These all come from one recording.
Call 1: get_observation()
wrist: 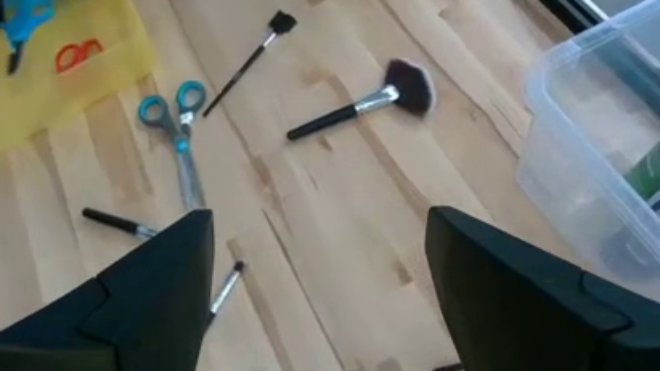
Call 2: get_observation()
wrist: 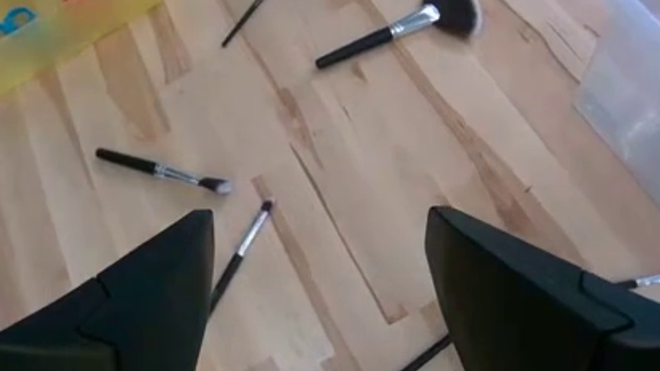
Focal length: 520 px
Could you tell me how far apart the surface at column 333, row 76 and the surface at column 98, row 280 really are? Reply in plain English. Best guess: 41.1 cm.
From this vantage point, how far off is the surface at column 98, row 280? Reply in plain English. Somewhere near 7.2 cm.
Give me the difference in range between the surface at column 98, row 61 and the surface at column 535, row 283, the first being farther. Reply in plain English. That's about 42.3 cm.
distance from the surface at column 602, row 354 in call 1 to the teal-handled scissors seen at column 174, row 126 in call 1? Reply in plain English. approx 51.5 cm
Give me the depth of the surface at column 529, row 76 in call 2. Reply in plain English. I'd say 44.5 cm.
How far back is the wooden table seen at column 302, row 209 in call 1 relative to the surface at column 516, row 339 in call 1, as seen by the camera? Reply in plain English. Estimated 40.5 cm.
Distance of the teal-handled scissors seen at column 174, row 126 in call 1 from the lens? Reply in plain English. Roughly 53.5 cm.
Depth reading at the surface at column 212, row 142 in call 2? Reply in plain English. I'd say 45.9 cm.
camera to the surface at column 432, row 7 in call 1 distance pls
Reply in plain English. I'd estimate 57.1 cm.
